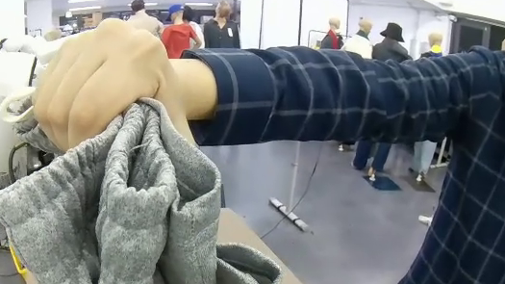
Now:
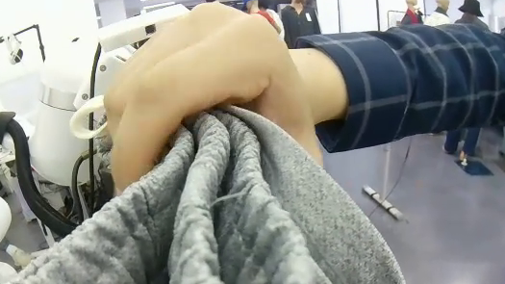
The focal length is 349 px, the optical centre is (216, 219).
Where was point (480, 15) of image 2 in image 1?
[401, 40]
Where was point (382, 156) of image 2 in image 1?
[289, 170]
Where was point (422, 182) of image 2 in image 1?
[329, 196]
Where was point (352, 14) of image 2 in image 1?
[273, 32]
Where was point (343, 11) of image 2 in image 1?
[265, 28]
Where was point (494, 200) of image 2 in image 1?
[401, 214]
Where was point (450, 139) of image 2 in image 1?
[359, 155]
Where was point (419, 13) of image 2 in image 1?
[341, 35]
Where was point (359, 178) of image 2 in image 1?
[266, 191]
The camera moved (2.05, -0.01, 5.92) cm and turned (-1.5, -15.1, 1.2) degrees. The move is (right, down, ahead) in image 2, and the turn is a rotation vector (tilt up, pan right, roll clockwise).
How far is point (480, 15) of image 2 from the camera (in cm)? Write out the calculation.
Same point in image 1: (401, 40)
Lens distortion: too large to triangulate
Depth ≈ 209.3 cm
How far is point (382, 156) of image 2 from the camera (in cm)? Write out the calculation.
Same point in image 1: (289, 170)
Lens distortion: too large to triangulate
Depth ≈ 309.8 cm
